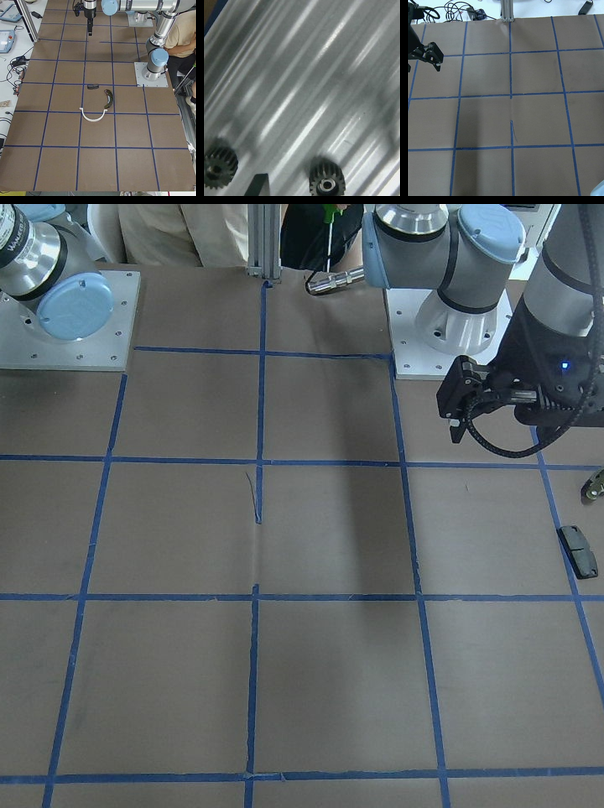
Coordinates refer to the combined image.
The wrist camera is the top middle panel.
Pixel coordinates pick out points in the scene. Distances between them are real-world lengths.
Question: Can you measure the spot at (x=259, y=181) to the spot at (x=223, y=39)?
Answer: Approximately 0.080 m.

Question: I'd like to know the distance between the small dark toothed metal gears at (x=326, y=182) and the spot at (x=394, y=148).
Answer: The distance is about 0.046 m.

Question: From the spot at (x=292, y=17), how far is the spot at (x=394, y=11)?
Answer: Just about 0.058 m.

Question: Which lies at a shorter distance from the camera: the small dark toothed metal gears at (x=326, y=182) or the spot at (x=259, y=181)?
Answer: The spot at (x=259, y=181) is closer to the camera.

Question: The spot at (x=324, y=69) is how far from the camera?
Answer: Close to 0.155 m.

Question: Any idea how far the spot at (x=385, y=52) is from the spot at (x=324, y=69)?
Answer: It comes to 0.037 m.

Question: How far from the camera would you say the spot at (x=385, y=52) is?
Answer: Roughly 0.151 m from the viewpoint.

